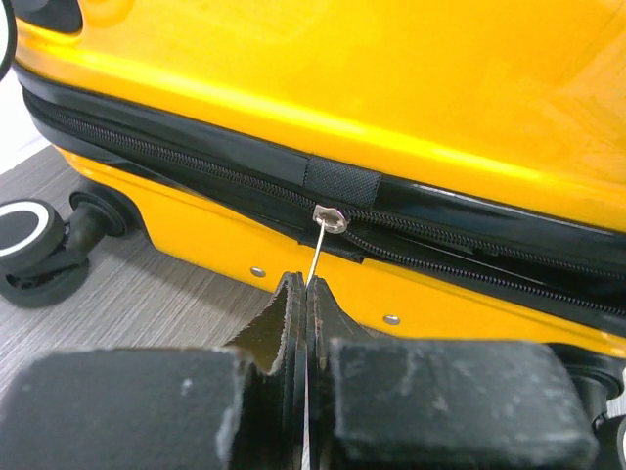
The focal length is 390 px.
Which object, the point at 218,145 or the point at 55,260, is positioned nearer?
the point at 218,145

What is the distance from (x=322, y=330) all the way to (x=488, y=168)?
10.6 cm

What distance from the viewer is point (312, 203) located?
0.181m

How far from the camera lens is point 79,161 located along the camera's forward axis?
219 millimetres

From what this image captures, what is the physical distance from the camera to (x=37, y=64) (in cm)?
17.9

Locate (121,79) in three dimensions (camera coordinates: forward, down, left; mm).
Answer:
(169, -70, 86)

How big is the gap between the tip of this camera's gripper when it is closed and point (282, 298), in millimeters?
34

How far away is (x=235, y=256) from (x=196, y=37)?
0.448 feet

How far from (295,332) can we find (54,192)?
31.3 cm

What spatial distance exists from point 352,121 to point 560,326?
0.486 feet

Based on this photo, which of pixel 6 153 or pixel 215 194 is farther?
pixel 6 153

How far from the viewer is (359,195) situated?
17.2 centimetres

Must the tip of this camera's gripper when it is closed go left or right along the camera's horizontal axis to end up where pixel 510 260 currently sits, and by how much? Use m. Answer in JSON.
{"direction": "right", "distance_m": 0.094}

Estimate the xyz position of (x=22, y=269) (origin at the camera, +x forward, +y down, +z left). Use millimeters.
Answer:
(240, 21, 184)

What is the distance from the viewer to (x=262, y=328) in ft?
0.301

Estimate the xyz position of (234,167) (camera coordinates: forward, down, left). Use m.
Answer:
(0.183, -0.033, 0.038)

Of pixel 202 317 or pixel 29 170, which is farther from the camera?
pixel 29 170

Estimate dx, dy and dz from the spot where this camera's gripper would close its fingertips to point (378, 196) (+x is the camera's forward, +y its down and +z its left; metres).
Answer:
(0.021, -0.036, -0.032)

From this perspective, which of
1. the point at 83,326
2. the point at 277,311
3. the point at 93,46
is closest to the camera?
the point at 277,311

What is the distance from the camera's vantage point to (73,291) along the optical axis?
0.853 ft

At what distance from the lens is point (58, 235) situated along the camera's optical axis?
250mm

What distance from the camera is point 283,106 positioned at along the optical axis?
0.541ft

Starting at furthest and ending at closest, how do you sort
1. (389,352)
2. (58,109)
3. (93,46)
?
(58,109) → (93,46) → (389,352)

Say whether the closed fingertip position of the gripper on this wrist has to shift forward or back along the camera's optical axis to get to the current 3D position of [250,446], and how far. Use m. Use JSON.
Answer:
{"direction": "back", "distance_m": 0.109}

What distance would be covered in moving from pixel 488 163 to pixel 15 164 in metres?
0.375

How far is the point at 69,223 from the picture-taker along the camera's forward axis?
0.863 ft

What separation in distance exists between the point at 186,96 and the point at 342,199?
0.084 m
